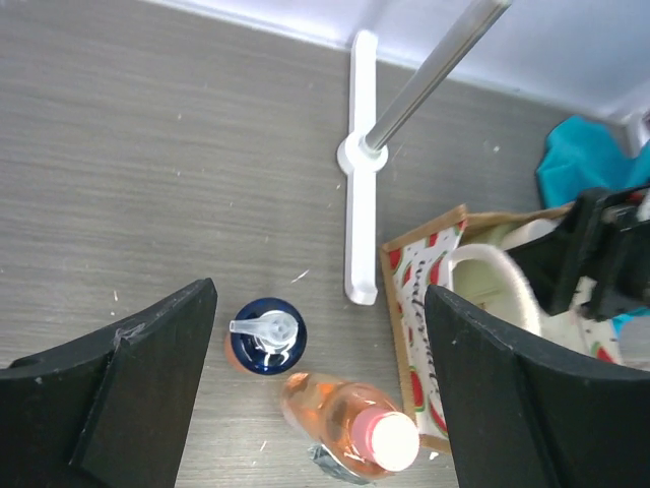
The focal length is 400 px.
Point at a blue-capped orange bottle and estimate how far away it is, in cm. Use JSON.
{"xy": [267, 332], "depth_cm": 25.3}
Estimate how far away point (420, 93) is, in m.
0.36
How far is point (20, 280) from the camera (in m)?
0.37
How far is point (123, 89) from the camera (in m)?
0.45
